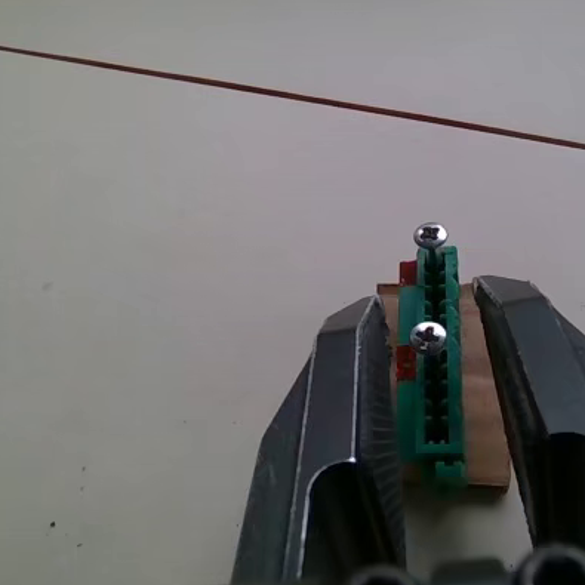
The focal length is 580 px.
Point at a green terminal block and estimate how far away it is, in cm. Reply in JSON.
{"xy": [430, 421], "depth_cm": 9.7}
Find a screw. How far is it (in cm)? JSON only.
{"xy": [427, 338], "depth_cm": 9.7}
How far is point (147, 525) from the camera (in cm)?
10.2
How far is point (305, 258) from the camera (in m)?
0.13
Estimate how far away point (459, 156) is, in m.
0.15
